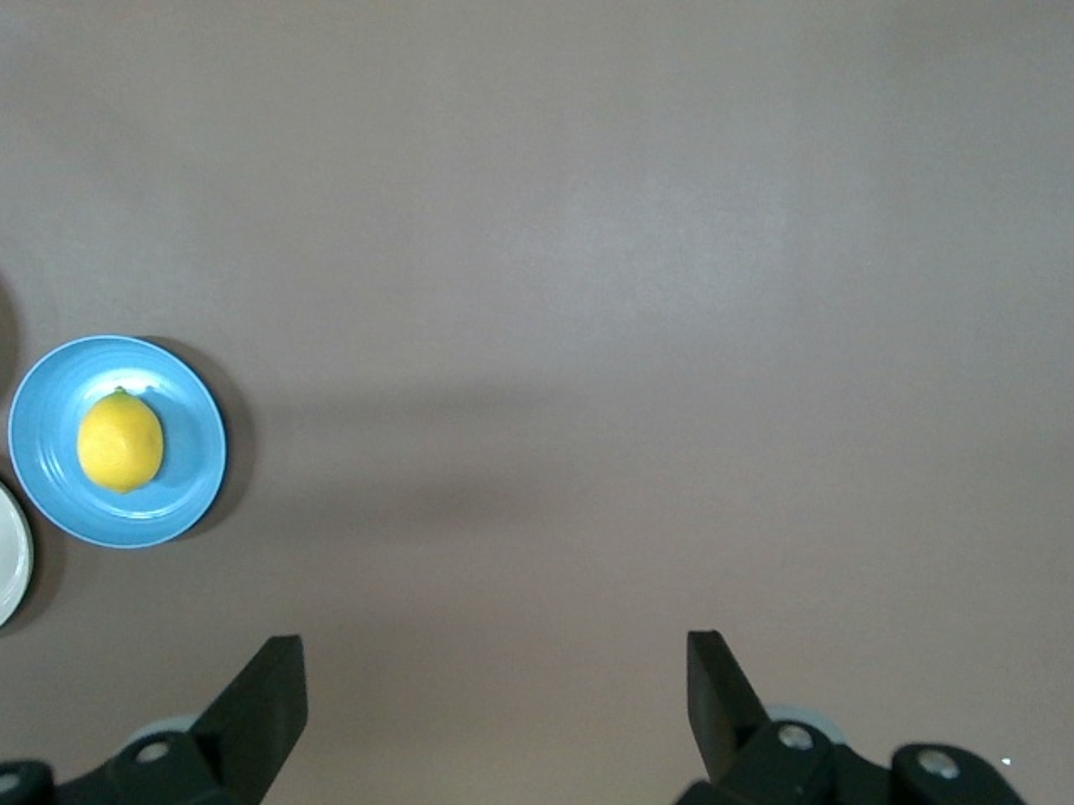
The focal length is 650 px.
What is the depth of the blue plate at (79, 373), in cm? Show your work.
Physical span ≈ 20.2 cm
Edge pixels: (117, 336), (117, 547)
Apparent span = 547 - 336 = 211 px
Depth = focal length * physical span / apparent span = 650 * 20.2 / 211 = 62.2 cm
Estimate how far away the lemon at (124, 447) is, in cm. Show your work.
Physical span ≈ 7.8 cm
Edge pixels: (88, 411), (153, 476)
Apparent span = sqrt((153 - 88)^2 + (476 - 411)^2) = 92 px
Depth = focal length * physical span / apparent span = 650 * 7.8 / 92 = 55.1 cm
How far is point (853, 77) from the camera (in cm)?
55.8
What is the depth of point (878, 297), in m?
0.585
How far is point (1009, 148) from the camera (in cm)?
56.4
